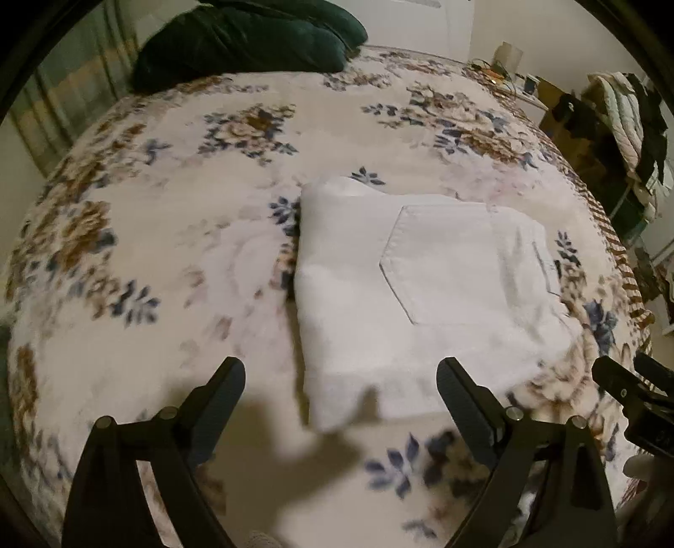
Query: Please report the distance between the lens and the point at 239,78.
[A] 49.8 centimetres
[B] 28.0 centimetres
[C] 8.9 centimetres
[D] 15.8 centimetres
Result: A
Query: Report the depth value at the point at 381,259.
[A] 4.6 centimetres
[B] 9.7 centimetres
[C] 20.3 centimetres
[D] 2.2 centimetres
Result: C
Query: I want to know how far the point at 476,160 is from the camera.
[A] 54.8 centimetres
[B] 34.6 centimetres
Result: B
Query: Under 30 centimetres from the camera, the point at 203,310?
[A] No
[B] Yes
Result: B
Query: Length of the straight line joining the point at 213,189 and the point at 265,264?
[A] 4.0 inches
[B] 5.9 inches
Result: B
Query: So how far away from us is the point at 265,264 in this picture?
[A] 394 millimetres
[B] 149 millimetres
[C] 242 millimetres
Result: C
